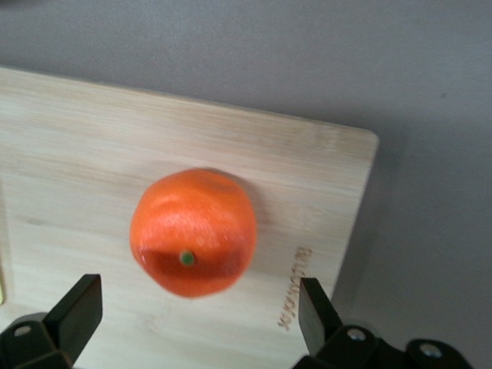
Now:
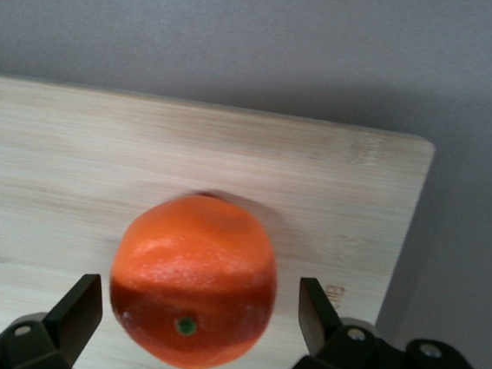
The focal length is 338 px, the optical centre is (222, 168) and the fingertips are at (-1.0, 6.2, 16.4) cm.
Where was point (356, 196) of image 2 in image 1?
[319, 175]
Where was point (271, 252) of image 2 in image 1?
[253, 212]
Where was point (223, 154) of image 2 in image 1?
[218, 139]
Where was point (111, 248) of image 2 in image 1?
[128, 214]
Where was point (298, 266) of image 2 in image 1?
[274, 230]
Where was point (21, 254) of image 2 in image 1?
[54, 218]
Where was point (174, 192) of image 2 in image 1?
[180, 169]
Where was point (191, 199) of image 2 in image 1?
[193, 171]
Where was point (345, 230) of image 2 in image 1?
[312, 202]
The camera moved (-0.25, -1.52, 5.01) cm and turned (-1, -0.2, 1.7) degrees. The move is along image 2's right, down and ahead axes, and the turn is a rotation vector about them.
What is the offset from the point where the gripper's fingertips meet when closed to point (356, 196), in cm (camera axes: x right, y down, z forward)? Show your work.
Match in image 1: (319, 175)
Lens distortion: small
Corrected for the turn = (319, 175) rotated by (1, 0.2, -1.7) degrees = (320, 166)
Shift in x = 320 - 356 = -36 px
Pixels from centre = 320 - 222 = 98 px
Depth = (focal length · move right - pixels from centre · move ahead) / shift = (338 · (-0.25) - 98 · 5.01) / (-36) = (-84.5 - 490.98) / (-36) = -575.48 / (-36) = 16.0 cm
Right of the camera = (x - centre x) · depth / focal length = (356 - 222) · 16.0 / 338 = 6.3 cm
Down from the camera = (y - centre y) · depth / focal length = (196 - 168) · 16.0 / 338 = 1.3 cm
Offset = (right, down, depth) - fingertips = (6.3, 1.3, 16.0) - (-1.0, 6.2, 16.4) = (7.3, -4.9, -0.4) cm
Between the fingers? no
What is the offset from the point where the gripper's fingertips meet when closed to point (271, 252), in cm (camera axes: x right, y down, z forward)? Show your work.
Match in image 1: (253, 212)
Lens distortion: small
Corrected for the turn = (253, 212) rotated by (1, 0.2, -1.7) degrees = (255, 205)
Shift in y = 205 - 252 = -47 px
Pixels from centre = 205 - 168 = 37 px
Depth = (focal length · move down - pixels from centre · move ahead) / shift = (338 · (-1.52) - 37 · 5.01) / (-47) = (-513.76 - 185.37) / (-47) = -699.13 / (-47) = 14.9 cm
Right of the camera = (x - centre x) · depth / focal length = (271 - 222) · 14.9 / 338 = 2.2 cm
Down from the camera = (y - centre y) · depth / focal length = (252 - 168) · 14.9 / 338 = 3.7 cm
Offset = (right, down, depth) - fingertips = (2.2, 3.7, 14.9) - (-1.0, 6.2, 16.4) = (3.2, -2.5, -1.5) cm
Between the fingers? no
